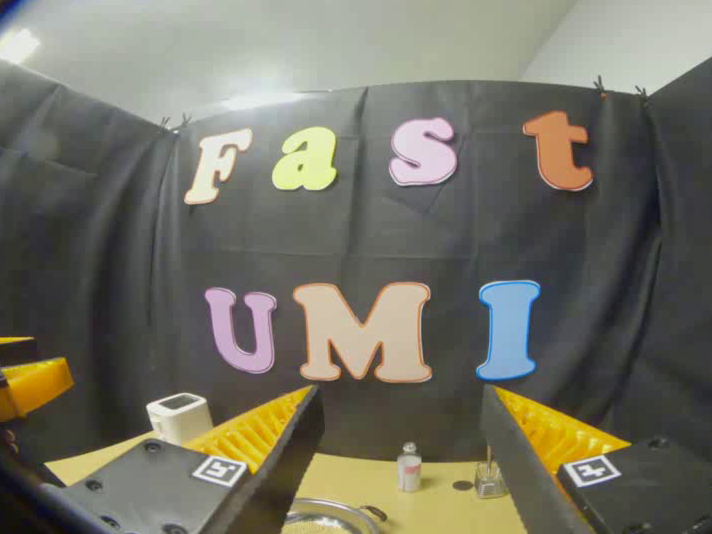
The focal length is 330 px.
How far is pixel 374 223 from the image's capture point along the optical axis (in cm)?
84.3

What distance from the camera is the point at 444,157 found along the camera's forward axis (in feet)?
2.639

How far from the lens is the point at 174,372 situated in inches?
39.68

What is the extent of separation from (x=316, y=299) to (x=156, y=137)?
1.026m

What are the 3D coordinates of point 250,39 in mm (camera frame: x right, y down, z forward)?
(-682, -1442, 1327)

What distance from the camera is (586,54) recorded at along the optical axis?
797 millimetres

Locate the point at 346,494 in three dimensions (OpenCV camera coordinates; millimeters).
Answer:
(-57, 687, 654)

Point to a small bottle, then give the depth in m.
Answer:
(409, 467), 0.637 m

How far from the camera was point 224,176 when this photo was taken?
974 millimetres

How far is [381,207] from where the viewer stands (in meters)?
0.841

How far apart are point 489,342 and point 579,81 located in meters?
1.216

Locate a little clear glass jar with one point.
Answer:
[488, 480]

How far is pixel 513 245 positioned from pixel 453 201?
0.669 ft

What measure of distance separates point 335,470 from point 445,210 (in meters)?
0.910

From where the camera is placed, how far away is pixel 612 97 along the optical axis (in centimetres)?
62.9

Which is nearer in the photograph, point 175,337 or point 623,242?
point 623,242

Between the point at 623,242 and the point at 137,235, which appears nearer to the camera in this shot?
the point at 623,242

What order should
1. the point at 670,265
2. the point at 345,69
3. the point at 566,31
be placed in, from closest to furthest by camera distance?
the point at 670,265 < the point at 566,31 < the point at 345,69

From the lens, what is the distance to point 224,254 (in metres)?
0.958
